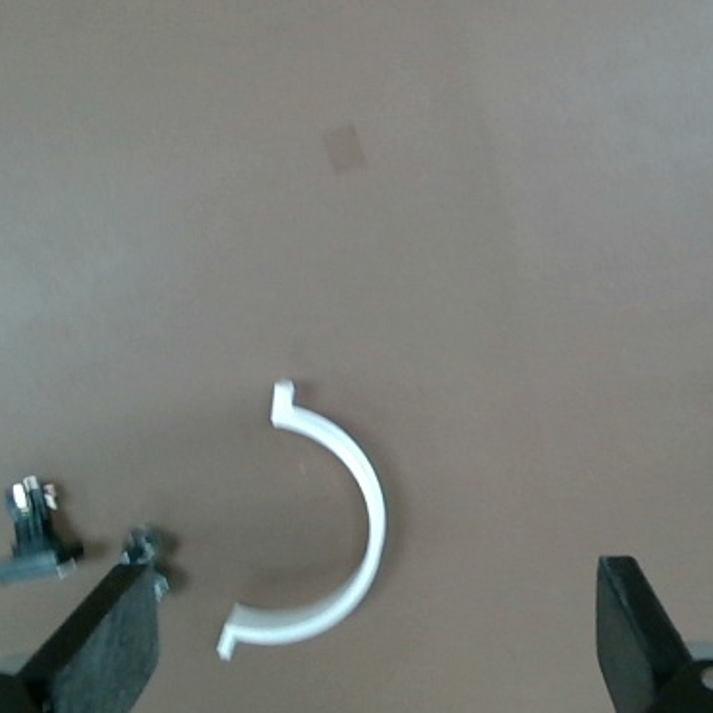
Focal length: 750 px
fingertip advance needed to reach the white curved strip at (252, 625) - 34 cm
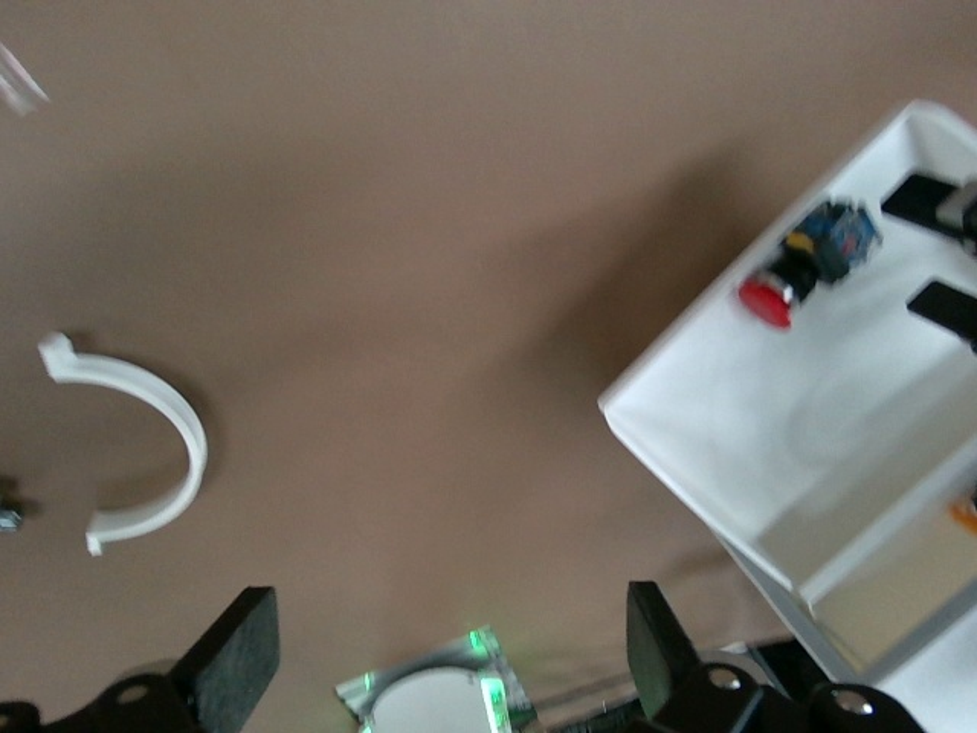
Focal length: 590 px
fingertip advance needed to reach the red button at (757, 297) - 22 cm
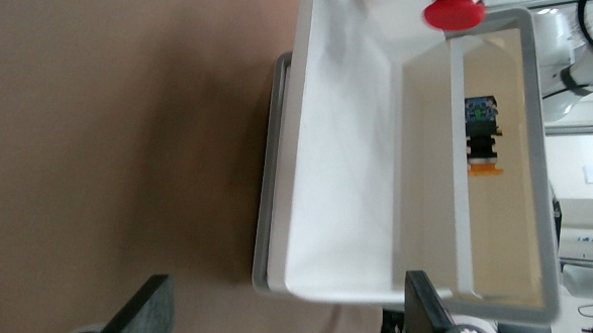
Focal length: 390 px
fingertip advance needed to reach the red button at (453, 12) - 13 cm
